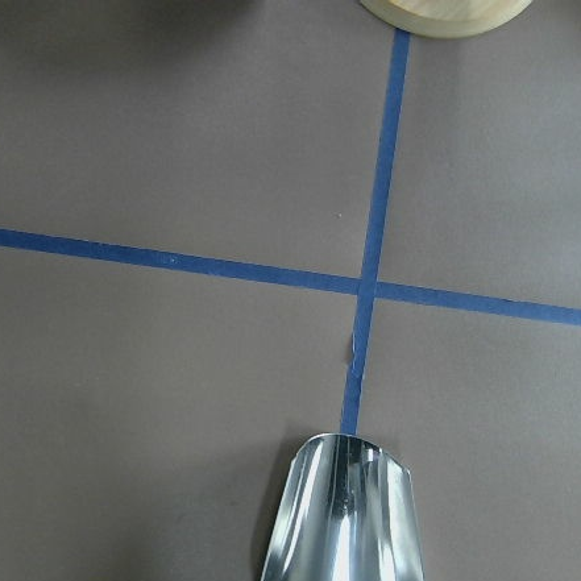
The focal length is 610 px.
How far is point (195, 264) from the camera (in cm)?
36.3
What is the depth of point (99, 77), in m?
0.360
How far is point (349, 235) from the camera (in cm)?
36.9
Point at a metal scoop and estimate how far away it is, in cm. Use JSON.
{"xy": [343, 572], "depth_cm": 34.3}
